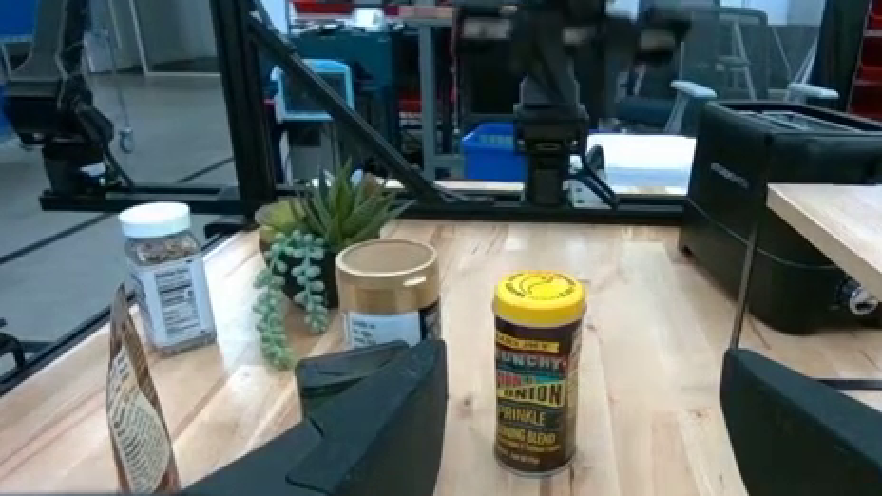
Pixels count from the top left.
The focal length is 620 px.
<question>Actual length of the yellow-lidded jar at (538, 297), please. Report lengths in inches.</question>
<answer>Somewhere around 4.5 inches.</answer>
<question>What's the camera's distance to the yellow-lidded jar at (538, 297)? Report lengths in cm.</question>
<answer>31.4 centimetres, roughly.</answer>
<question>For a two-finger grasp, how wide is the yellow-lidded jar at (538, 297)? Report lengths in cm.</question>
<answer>It measures about 4.3 centimetres.</answer>
